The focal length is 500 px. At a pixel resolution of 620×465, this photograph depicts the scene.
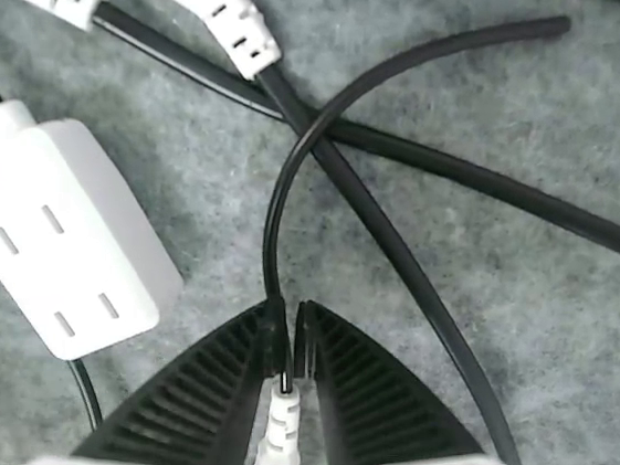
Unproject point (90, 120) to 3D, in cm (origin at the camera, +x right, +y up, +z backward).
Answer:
(-5.3, 2.7, -12.1)

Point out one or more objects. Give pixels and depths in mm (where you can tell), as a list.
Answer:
- curved black cable (282, 190)
- white rectangular outlet block (61, 235): 109 mm

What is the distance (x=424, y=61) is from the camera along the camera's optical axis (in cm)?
10.2

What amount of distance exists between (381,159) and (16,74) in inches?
3.50

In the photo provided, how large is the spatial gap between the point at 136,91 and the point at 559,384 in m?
0.132

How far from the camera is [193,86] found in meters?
0.117

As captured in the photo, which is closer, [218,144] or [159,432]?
[159,432]

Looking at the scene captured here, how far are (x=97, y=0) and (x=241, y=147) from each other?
43 millimetres

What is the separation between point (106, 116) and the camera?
12.0cm

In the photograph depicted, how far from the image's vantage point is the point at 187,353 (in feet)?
0.336

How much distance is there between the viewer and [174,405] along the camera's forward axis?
9.0 centimetres

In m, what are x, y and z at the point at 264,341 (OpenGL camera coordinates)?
(-0.010, -0.024, -0.112)

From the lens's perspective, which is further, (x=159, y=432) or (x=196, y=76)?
(x=196, y=76)

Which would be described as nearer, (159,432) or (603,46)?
(159,432)

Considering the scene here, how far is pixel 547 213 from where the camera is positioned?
0.381 ft

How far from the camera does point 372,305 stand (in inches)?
5.18

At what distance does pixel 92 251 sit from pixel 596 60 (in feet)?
0.386

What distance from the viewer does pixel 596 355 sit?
5.21 inches
